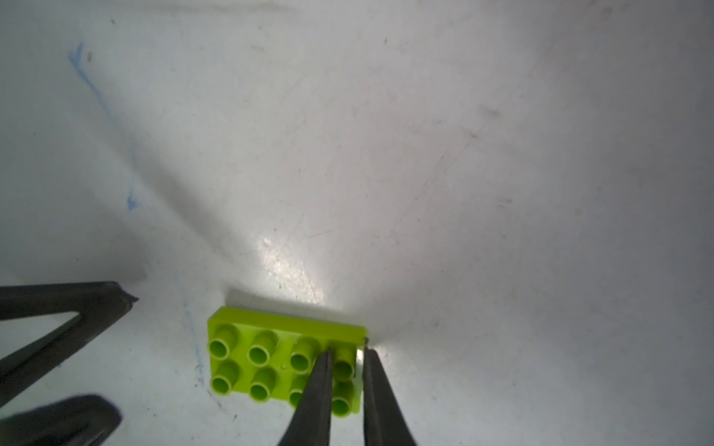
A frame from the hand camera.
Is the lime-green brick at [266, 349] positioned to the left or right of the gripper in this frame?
left
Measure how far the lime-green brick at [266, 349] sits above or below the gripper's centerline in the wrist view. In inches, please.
up by 0.3 inches
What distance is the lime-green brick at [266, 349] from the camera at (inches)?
3.6 inches
